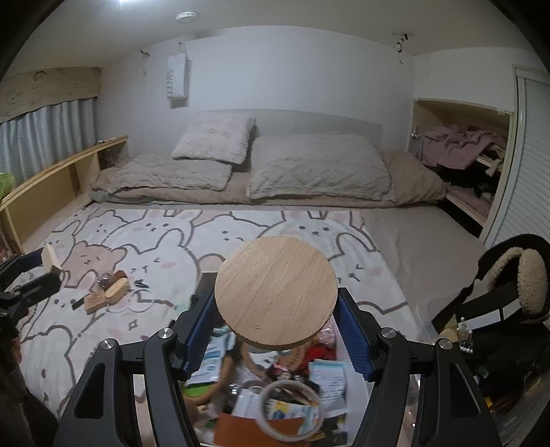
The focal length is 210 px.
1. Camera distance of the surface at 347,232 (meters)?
About 0.723 meters.
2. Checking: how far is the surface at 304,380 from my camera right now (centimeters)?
About 24.4 centimeters.
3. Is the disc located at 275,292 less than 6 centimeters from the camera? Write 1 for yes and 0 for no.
0
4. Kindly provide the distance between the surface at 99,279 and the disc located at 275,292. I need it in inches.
About 23.9 inches.
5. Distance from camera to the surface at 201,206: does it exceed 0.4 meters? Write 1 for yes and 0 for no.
1
